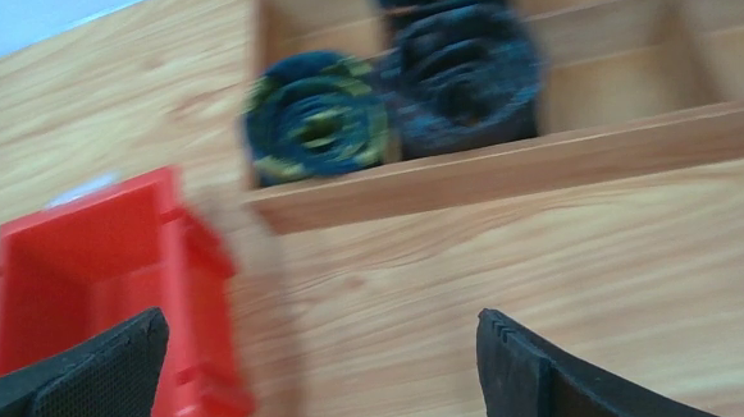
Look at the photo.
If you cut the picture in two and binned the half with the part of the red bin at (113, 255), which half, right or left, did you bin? left
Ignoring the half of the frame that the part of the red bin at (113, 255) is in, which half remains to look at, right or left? right
